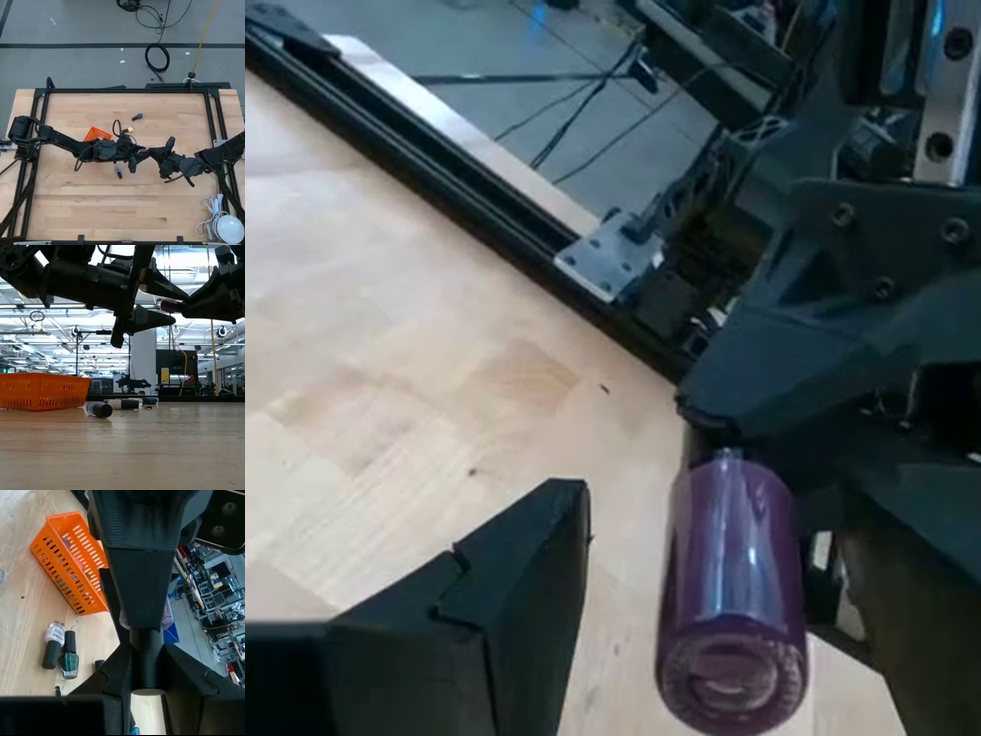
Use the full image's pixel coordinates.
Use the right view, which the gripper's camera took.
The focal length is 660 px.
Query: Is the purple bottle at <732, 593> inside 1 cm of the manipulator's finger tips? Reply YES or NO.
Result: NO
